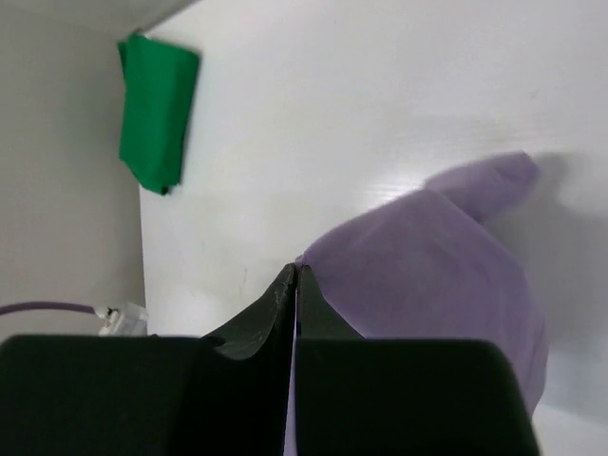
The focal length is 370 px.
Could you estimate how far point [571, 91] is from the camera in millimeters? Answer in JSON.
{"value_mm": 261}
Quick one: depth of point [130, 149] in millimeters? Answer in JSON.
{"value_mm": 653}
I want to know how far point [571, 91] is from point [438, 150]. Give it in millimeters. Answer in JSON.
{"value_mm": 103}
